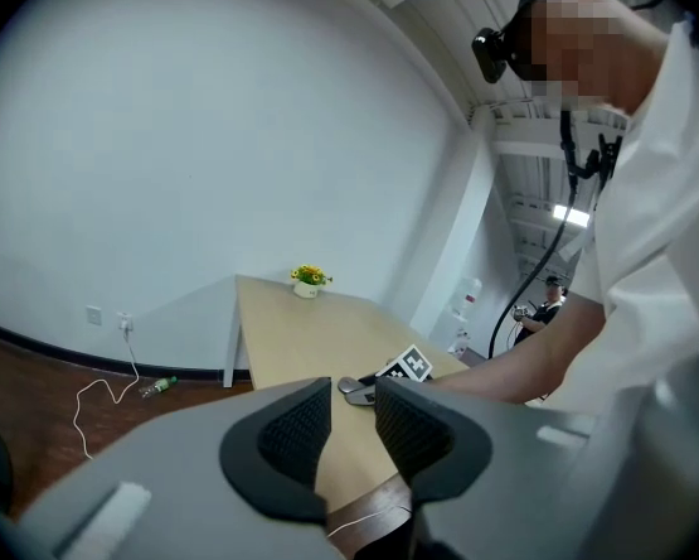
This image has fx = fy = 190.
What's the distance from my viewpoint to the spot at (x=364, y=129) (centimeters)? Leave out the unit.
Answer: 97.9
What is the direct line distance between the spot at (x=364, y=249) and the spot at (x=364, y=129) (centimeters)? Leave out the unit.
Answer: 76.5
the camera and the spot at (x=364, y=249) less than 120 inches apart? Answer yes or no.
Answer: yes
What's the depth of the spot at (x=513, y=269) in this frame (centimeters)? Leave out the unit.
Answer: 356.7
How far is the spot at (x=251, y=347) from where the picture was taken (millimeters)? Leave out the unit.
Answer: 460
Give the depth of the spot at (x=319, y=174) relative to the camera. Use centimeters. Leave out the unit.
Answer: 95.3
